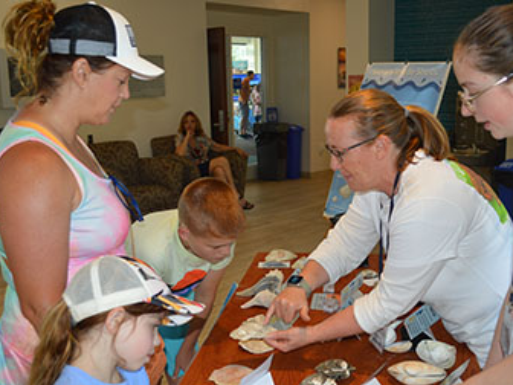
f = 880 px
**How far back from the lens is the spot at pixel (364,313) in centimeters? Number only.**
198

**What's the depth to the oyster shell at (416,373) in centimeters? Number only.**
191

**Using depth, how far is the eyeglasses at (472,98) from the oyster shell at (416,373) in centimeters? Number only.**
61

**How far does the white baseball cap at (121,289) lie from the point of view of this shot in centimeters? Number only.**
159

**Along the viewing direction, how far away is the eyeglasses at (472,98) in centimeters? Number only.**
167

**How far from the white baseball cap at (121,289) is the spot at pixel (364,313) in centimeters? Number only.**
62

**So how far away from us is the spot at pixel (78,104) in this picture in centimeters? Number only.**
180

